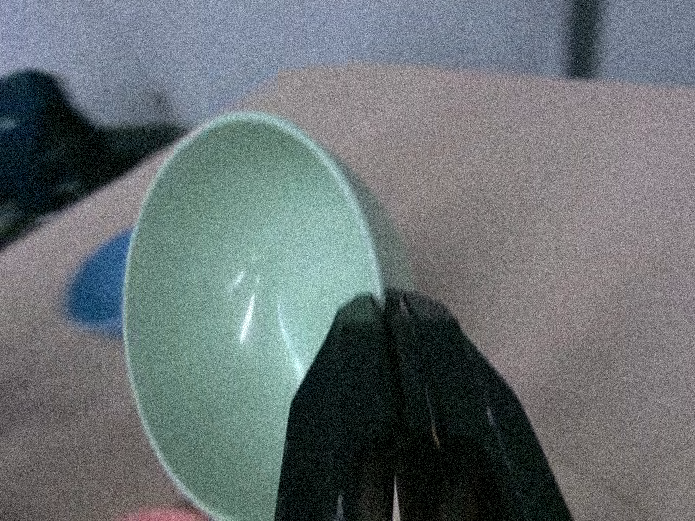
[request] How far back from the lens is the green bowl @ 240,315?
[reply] Its depth is about 7.1 inches.
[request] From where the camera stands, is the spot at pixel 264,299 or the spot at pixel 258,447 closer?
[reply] Going with the spot at pixel 258,447.
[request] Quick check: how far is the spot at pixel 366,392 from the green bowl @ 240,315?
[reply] approx 5.0 inches
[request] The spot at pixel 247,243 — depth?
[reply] The spot at pixel 247,243 sits about 6.9 inches away.
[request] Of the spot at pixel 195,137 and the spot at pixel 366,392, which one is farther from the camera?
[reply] I think the spot at pixel 195,137.
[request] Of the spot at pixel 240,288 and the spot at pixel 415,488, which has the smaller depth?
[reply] The spot at pixel 415,488 is the nearer one.
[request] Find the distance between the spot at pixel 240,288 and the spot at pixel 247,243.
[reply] They're about 0.8 inches apart.
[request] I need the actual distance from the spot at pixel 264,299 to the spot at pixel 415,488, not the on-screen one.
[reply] Estimated: 5.0 inches.
